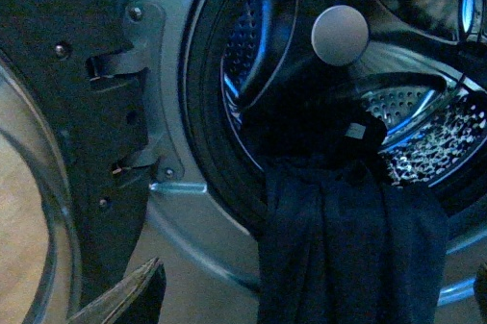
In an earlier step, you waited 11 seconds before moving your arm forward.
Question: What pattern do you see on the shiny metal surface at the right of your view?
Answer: It is covered with many small round holes.

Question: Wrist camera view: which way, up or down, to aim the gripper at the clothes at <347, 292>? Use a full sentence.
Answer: In this camera frame, the fingers aim at the clothes at <347, 292> once they move down.

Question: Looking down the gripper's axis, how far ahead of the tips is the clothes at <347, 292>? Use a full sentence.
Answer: The approach depth from the fingertips to the clothes at <347, 292> is about 9 inches.

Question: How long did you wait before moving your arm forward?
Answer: 11 seconds

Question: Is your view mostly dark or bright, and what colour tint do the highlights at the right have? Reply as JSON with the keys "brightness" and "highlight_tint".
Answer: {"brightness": "dark", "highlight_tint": "blue"}

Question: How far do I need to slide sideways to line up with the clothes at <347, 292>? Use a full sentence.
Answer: The sideways correction needed to align the end effector with the clothes at <347, 292> is 2 inches right.

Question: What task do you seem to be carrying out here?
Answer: Loading or unloading a washing machine

